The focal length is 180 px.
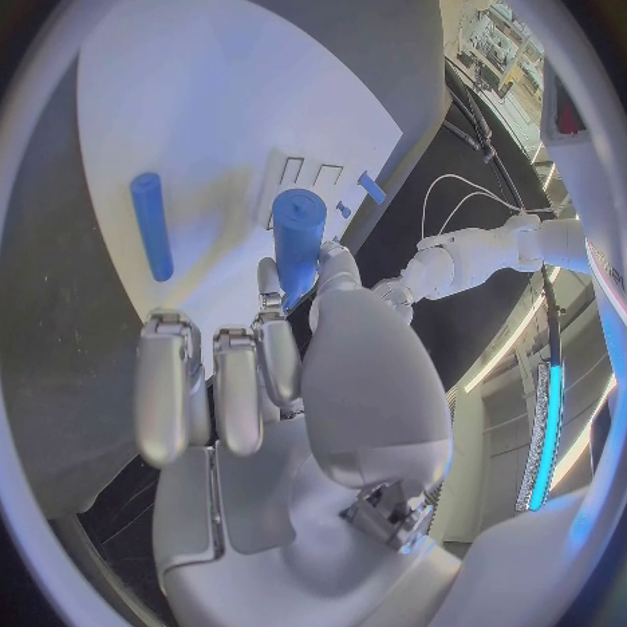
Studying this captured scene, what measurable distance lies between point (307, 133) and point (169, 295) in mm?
149

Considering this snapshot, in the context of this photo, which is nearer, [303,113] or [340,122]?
[303,113]

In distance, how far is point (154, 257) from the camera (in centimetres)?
7.1

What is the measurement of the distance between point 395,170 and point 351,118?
34.8 centimetres

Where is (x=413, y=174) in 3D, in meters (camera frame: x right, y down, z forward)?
(0.400, -0.439, 0.574)

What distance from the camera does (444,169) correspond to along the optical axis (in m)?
0.49

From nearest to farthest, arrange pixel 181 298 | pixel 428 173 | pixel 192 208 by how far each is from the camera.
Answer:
pixel 192 208
pixel 181 298
pixel 428 173

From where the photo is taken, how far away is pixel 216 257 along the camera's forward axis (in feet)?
0.45

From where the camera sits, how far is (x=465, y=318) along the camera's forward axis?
82.6 cm

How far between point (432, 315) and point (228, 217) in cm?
109.6

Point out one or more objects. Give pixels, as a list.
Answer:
- blue cylinder (299,240)

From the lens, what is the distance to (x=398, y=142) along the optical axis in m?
0.26

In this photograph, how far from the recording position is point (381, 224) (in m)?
0.75

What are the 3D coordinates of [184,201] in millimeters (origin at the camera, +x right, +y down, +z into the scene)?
(-74, -52, 80)

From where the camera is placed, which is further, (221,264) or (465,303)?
(465,303)

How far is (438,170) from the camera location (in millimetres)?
509

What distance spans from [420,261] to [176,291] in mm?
401

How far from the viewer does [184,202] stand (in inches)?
3.17
